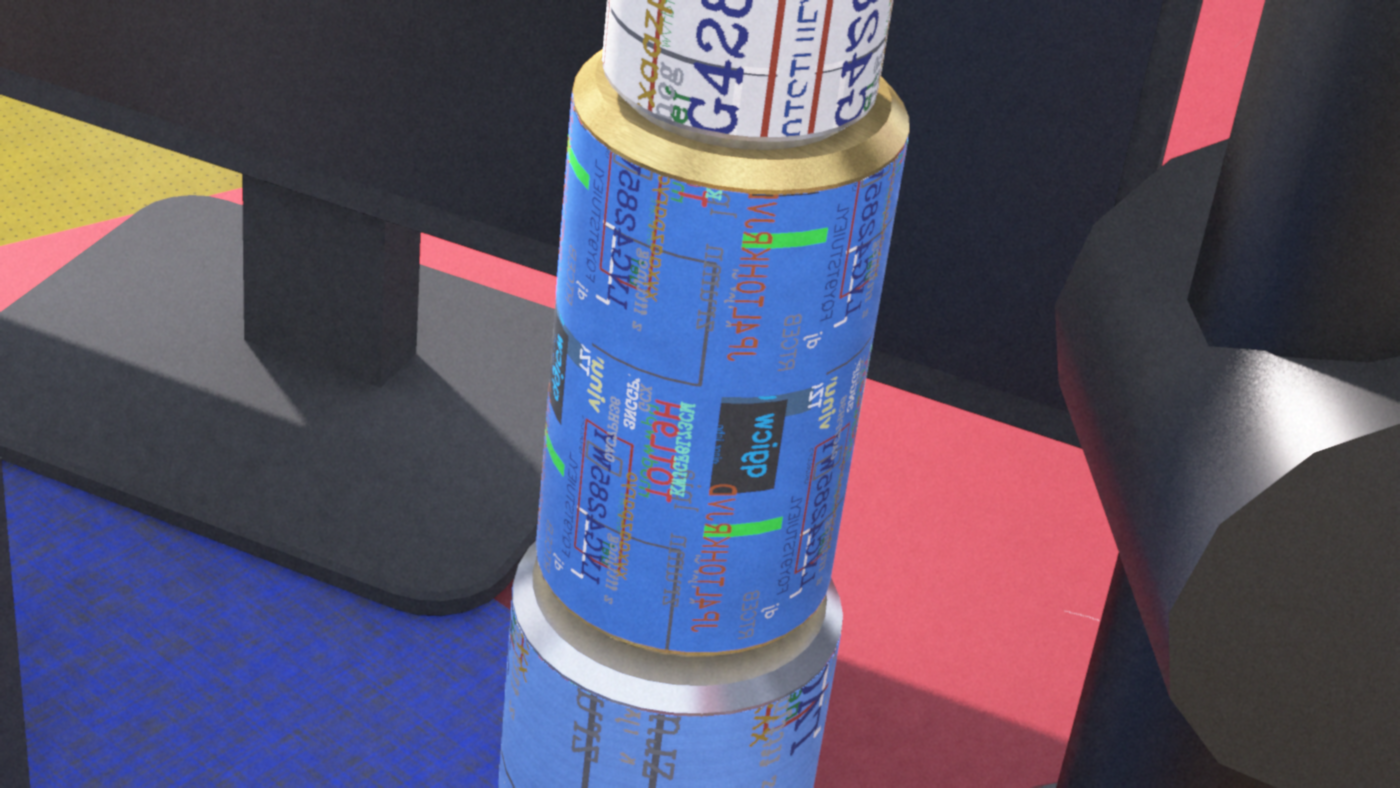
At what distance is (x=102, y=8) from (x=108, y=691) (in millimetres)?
225

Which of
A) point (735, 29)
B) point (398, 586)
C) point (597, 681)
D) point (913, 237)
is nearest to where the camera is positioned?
point (735, 29)

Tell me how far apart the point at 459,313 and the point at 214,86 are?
0.14 m

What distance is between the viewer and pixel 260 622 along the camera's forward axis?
70.4cm

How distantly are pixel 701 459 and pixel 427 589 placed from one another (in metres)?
0.27

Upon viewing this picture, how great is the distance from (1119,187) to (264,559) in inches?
11.44

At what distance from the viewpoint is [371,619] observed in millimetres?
711

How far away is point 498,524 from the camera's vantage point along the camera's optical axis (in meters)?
0.74

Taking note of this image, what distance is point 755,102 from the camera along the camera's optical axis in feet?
1.36

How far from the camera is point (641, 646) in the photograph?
48.7 cm

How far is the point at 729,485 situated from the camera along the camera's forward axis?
18.18 inches

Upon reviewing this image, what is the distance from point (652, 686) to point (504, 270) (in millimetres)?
419

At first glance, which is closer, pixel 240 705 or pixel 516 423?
pixel 240 705

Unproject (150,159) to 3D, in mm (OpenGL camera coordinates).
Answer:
(-649, 277, -2720)

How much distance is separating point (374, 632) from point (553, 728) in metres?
0.22

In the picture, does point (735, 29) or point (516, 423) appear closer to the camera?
point (735, 29)

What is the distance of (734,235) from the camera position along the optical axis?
42.8 centimetres

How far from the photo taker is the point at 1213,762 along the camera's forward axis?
50.2cm

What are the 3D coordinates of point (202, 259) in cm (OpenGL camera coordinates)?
(-18.3, 5.0, -84.9)

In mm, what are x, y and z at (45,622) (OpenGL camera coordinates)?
(-197, -69, -694)

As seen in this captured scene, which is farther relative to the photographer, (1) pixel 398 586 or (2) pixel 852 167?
(1) pixel 398 586

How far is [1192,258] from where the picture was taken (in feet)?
1.59

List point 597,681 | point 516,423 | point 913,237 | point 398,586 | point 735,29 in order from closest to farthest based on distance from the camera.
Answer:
point 735,29 → point 597,681 → point 913,237 → point 398,586 → point 516,423
